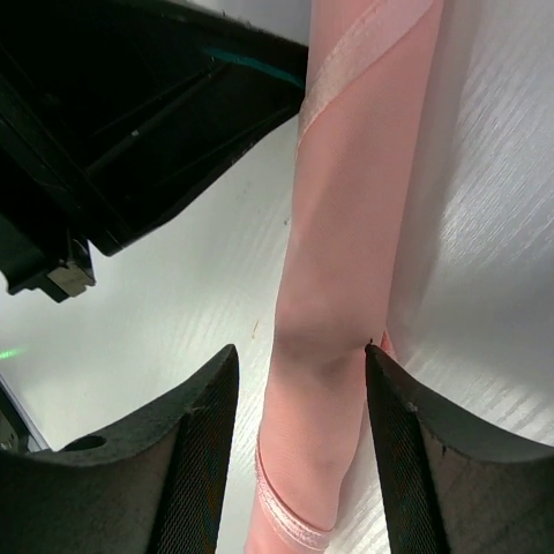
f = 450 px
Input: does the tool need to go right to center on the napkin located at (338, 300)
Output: yes
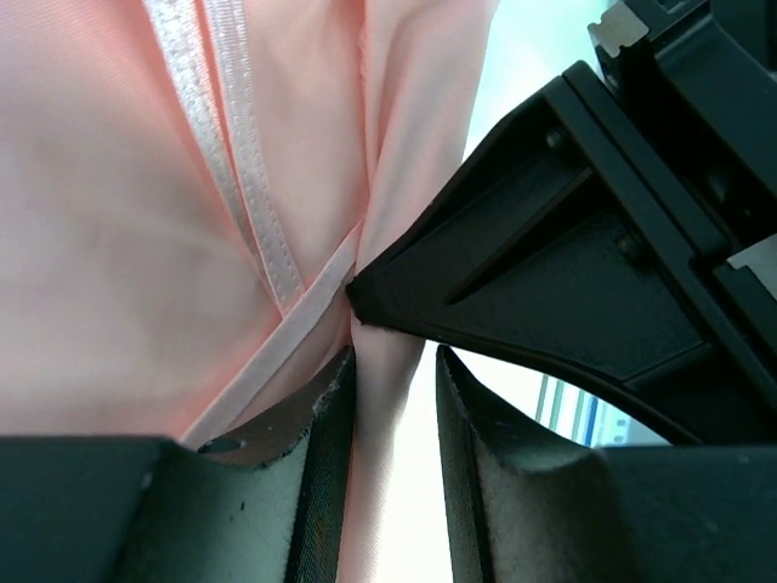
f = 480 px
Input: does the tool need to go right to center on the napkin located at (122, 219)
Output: no
